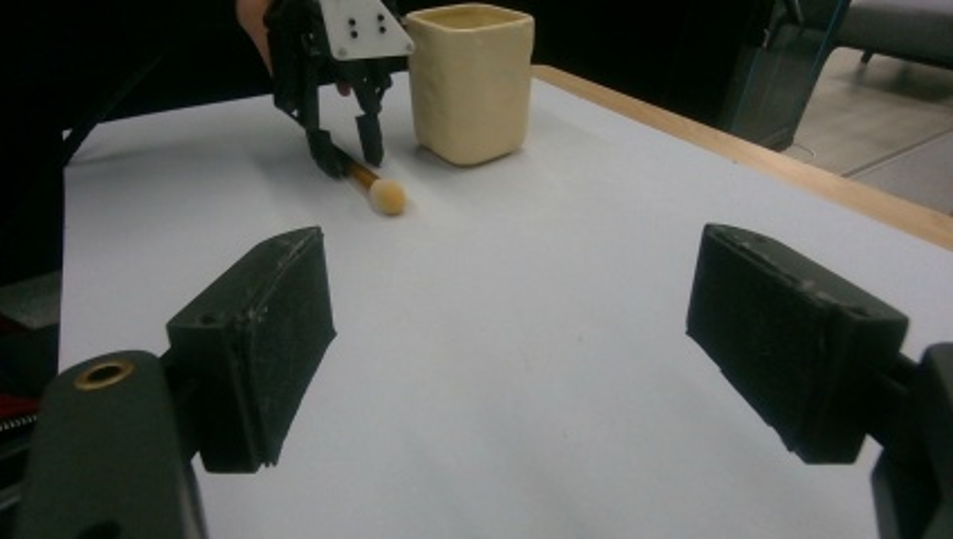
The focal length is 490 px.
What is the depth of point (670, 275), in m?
0.304
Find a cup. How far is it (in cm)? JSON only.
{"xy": [468, 61], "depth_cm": 35.8}
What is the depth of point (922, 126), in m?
2.410
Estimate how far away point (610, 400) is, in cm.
22.9
